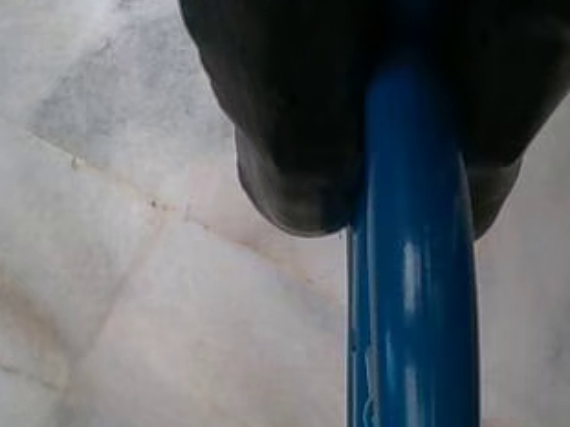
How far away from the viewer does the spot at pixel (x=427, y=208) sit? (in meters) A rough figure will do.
Estimated at 0.06 meters.
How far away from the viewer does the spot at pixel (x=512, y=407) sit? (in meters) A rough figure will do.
Estimated at 0.64 meters.
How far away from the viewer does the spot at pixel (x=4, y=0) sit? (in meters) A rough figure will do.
Estimated at 0.68 meters.
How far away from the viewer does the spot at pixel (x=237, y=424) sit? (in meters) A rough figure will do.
Estimated at 0.69 meters.
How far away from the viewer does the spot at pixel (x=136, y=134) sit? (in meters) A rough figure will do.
Estimated at 0.68 meters.
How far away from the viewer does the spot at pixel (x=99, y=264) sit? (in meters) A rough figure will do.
Estimated at 0.70 meters.
